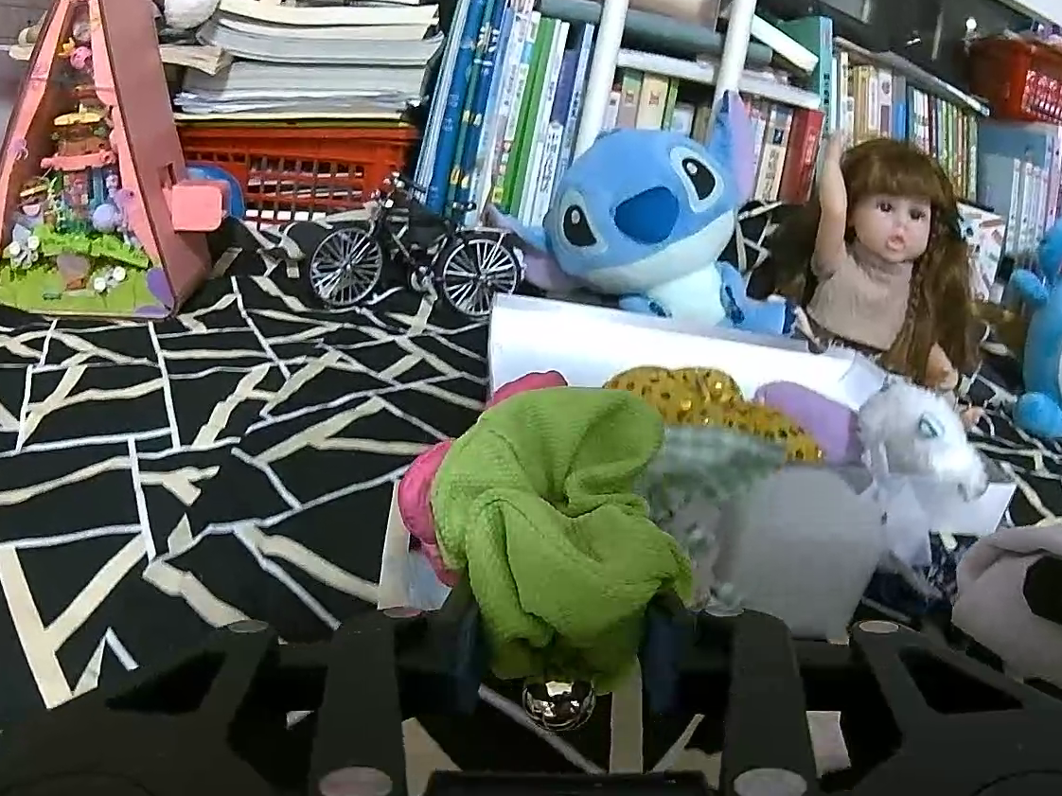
Which side of centre, right or left, is the only one the pink toy house is present in?
Answer: Left
If the pink toy house tows the green scrunchie behind it, which way is the pair heading in the image, left or right?
Answer: Left
If a lamp at the camera lit two equally pale objects, which would get more light, the model bicycle or the green scrunchie?
Answer: The green scrunchie
If a lamp at the camera lit two equally pale objects, which would get less light, the green scrunchie or the model bicycle?
Answer: The model bicycle
